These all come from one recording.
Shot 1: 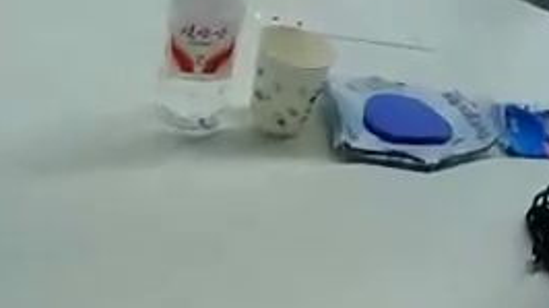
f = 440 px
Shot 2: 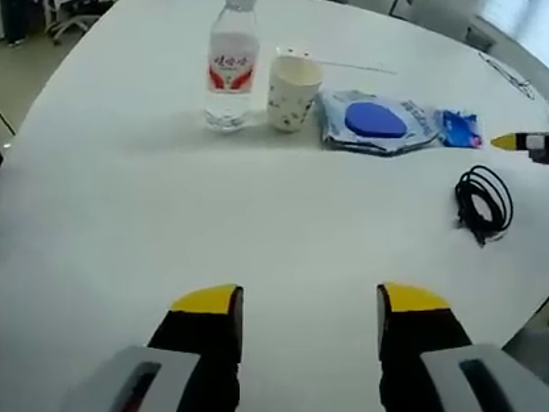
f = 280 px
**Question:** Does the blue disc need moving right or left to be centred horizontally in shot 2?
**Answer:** left

